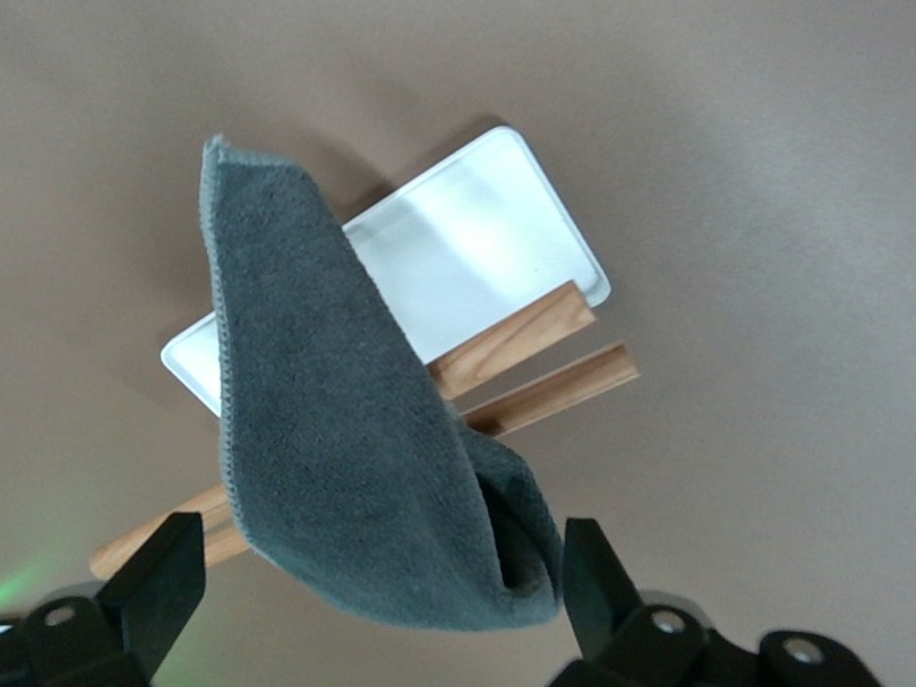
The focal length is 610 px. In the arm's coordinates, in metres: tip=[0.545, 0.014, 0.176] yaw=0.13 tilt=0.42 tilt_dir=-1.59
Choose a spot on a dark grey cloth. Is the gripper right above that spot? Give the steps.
Dark grey cloth: pixel (364, 487)
Where the gripper would land: (397, 461)
Gap right in the image ≈ -0.011 m
Gap up in the image ≈ -0.007 m
Image right, in the arm's axes = (cos(yaw), sin(yaw)) = (cos(0.13), sin(0.13)) = (0.992, 0.130)
Image up, in the arm's axes = (-sin(yaw), cos(yaw)) = (-0.130, 0.992)
Move = gap right * image right + gap up * image up = -0.011 * (0.992, 0.130) + (-0.007) * (-0.130, 0.992) = (-0.010, -0.008) m
New position = tip + move = (0.545, 0.014) + (-0.010, -0.008) = (0.535, 0.006) m
Distance to move = sqrt((-0.010)^2 + (-0.008)^2) = 0.013 m
Lined up (within 0.02 m)? 0.013 < 0.02, so yes
